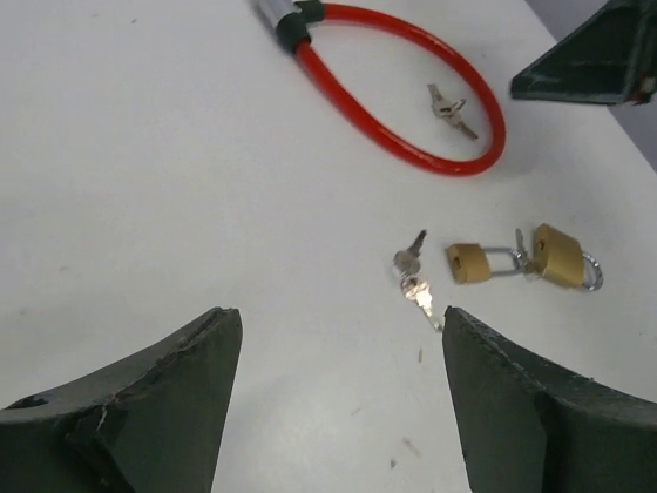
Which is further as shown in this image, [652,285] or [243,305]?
[652,285]

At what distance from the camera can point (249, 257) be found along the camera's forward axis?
0.284 metres

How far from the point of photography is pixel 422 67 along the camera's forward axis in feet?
1.460

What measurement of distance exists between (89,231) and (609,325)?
1.327 feet

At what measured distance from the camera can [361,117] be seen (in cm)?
36.5

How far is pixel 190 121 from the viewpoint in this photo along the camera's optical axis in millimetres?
312

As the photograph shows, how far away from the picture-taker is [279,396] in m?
0.252

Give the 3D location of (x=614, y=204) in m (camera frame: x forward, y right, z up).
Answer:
(0.475, 0.301, 0.044)

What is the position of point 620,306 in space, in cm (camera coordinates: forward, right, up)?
(40.4, 26.3, -5.4)

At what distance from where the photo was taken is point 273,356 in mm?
262

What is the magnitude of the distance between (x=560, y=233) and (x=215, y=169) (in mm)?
291

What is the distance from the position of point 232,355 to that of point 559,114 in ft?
1.644

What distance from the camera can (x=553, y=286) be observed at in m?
0.381

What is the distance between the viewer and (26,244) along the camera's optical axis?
0.238m

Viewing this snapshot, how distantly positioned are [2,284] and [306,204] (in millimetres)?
178

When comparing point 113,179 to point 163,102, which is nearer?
point 113,179

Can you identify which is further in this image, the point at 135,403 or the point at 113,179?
the point at 113,179
